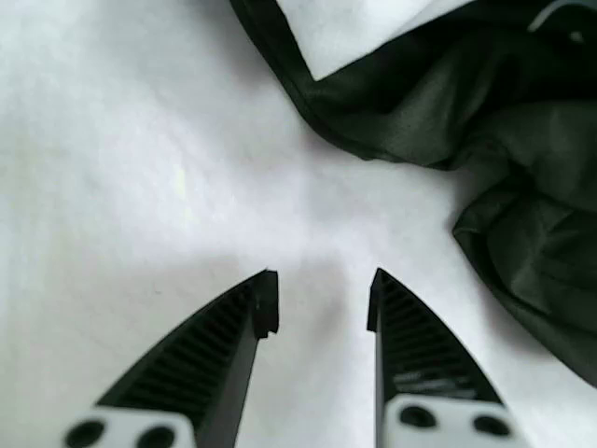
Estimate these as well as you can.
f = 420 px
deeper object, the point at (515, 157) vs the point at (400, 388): The point at (515, 157)
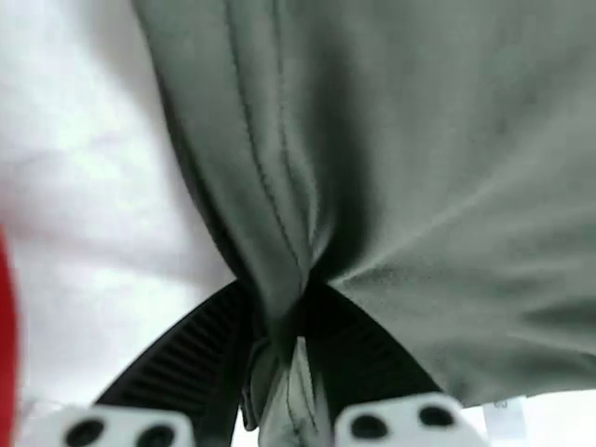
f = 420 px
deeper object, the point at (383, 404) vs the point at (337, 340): The point at (337, 340)
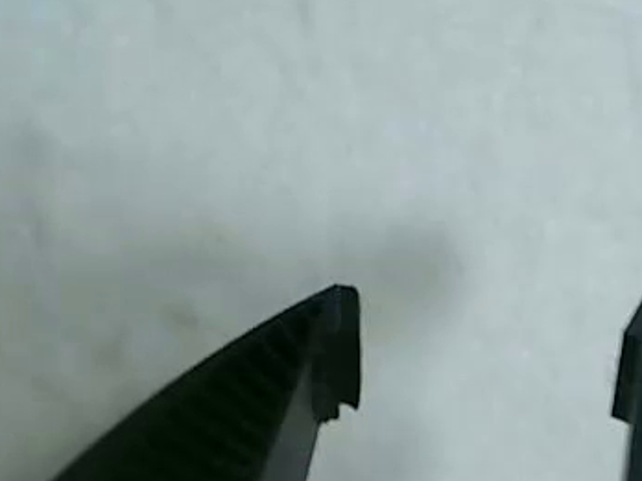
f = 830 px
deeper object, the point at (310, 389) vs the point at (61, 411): The point at (61, 411)
